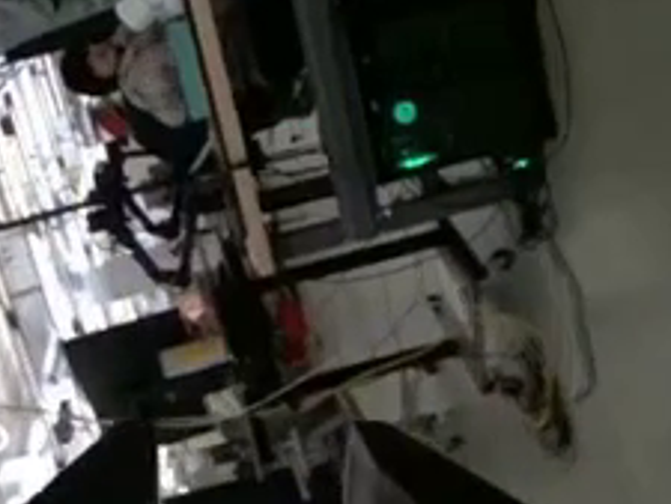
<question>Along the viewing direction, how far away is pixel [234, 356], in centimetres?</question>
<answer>337.4 centimetres</answer>
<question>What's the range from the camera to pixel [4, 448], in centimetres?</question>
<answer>420.2 centimetres</answer>
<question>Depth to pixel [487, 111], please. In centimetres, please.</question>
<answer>214.6 centimetres</answer>
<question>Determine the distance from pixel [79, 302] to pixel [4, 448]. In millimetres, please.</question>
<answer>750 millimetres</answer>
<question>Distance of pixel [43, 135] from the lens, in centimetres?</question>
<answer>424.2 centimetres</answer>
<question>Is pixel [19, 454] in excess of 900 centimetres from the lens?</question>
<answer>no</answer>
